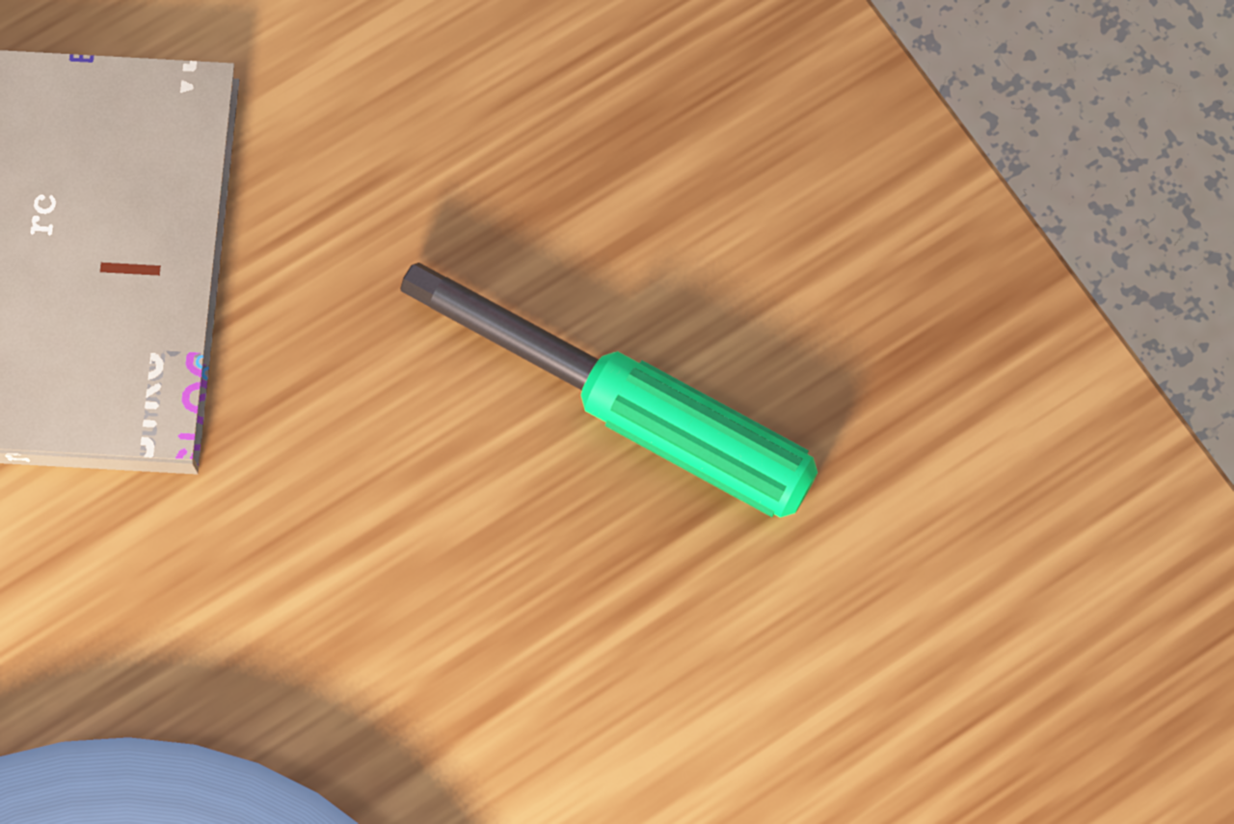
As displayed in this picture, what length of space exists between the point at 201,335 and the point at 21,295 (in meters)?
0.05

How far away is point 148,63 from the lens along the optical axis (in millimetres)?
729

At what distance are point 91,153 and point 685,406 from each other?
0.608ft

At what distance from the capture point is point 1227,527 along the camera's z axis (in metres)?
0.71

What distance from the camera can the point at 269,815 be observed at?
26.17 inches

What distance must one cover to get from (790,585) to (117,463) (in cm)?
18.9

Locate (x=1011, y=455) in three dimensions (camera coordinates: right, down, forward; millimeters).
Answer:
(111, 12, 712)

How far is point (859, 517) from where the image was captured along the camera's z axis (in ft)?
2.32

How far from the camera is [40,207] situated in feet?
2.35

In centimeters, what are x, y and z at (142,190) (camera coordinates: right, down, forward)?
(-13.4, -6.3, 71.8)

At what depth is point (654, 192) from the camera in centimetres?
73.3

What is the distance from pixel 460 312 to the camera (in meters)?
0.71

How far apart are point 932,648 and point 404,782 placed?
0.488 feet

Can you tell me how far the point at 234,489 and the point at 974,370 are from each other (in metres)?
0.21

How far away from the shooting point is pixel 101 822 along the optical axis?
66.7 cm

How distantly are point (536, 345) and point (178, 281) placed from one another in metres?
0.10

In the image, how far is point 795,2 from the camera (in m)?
0.75

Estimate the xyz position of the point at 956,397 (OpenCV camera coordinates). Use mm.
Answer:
(96, -4, 716)
